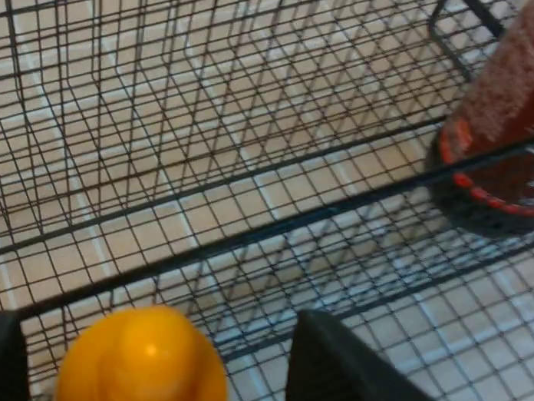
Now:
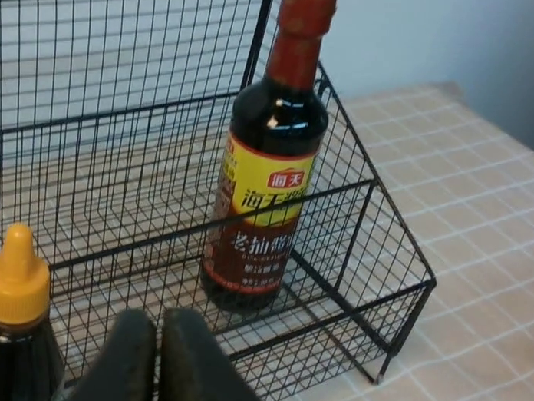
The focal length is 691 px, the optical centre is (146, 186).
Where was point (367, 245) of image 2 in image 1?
out of view
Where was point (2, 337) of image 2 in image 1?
out of view
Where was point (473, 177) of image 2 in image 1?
out of view
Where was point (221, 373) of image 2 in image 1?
on the gripper
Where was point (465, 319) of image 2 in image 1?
out of view
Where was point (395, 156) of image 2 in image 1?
out of view
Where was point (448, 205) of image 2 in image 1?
out of view
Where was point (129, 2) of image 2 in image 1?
out of view
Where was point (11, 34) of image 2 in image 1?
out of view
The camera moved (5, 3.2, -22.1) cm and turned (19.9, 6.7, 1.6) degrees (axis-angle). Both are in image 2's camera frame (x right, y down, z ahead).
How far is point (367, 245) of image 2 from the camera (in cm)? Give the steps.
Same point in image 1: out of view, so can't triangulate
Estimated depth ~ 68.3 cm
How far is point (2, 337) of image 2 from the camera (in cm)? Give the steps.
Same point in image 1: out of view, so can't triangulate
Estimated depth ~ 32.2 cm
